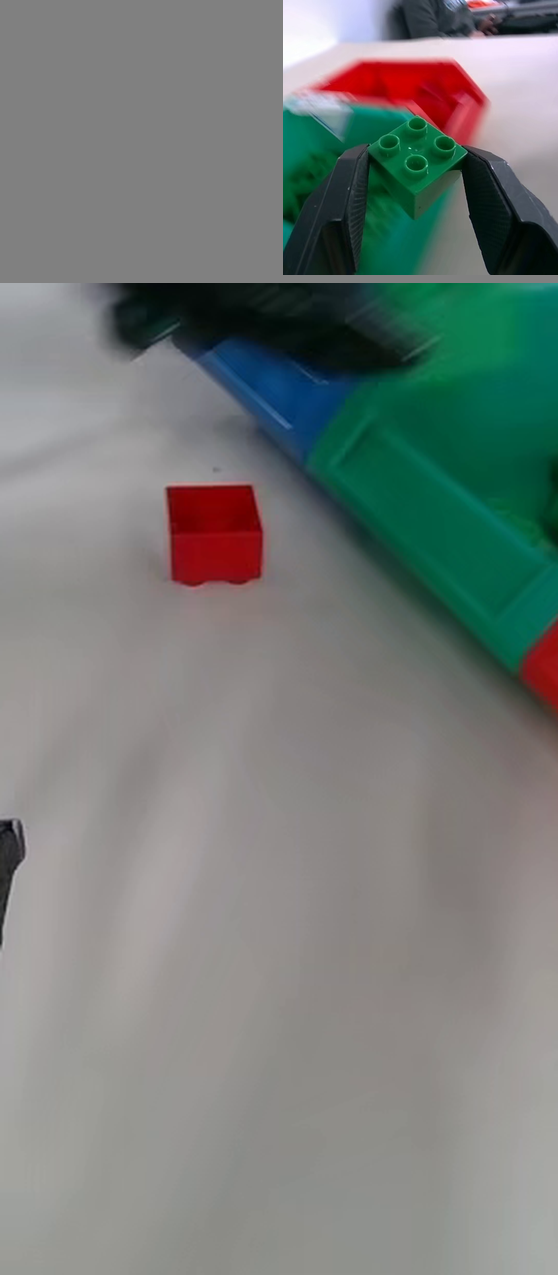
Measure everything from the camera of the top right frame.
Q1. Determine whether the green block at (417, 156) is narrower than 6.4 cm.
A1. yes

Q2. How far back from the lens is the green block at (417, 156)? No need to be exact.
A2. 9 cm

